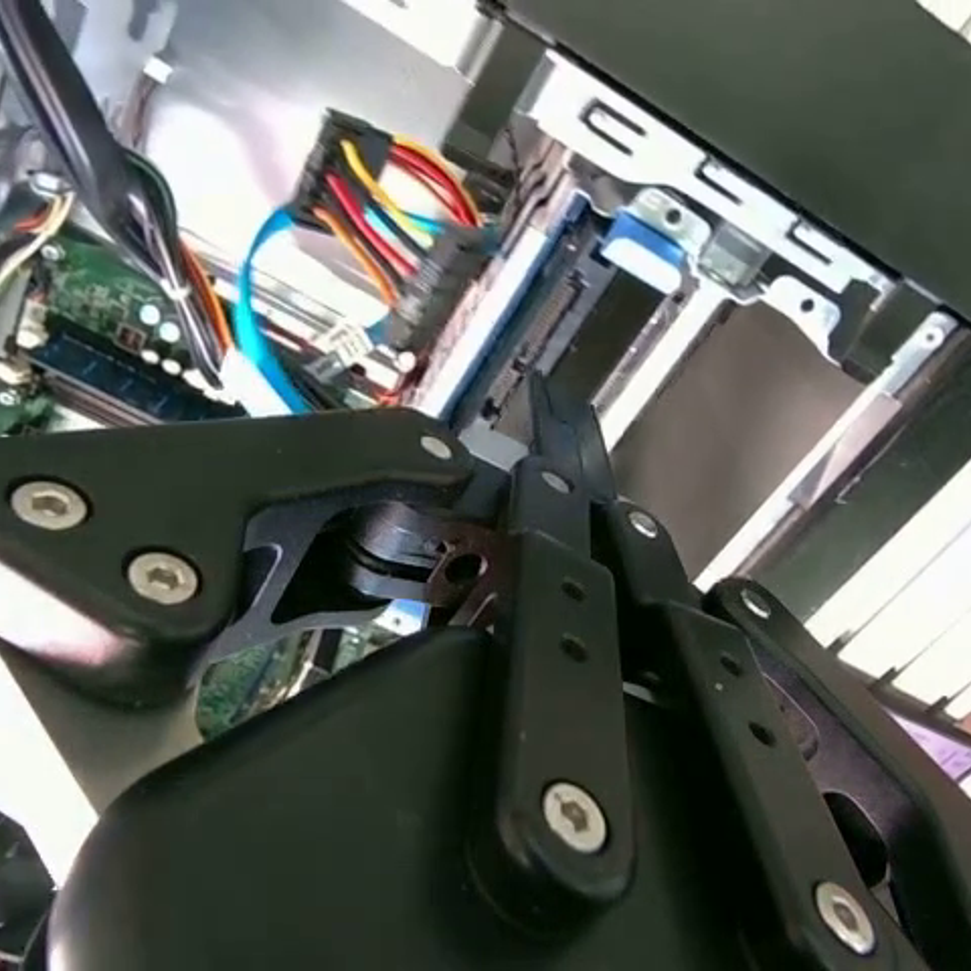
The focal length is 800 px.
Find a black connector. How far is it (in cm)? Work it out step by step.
Position in the image: (460, 253)
Edge pixels: (394, 347), (476, 229)
Size in pixels = sqrt((476 - 394)**2 + (347 - 229)**2) = 144 px
Actual size ~ 2.5 cm
Distance = focal length * actual size / size in pixels = 800 * 2.5 / 144 = 13.9 cm
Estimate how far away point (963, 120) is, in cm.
14.1
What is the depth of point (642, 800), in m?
0.078
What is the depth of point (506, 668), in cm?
7.7
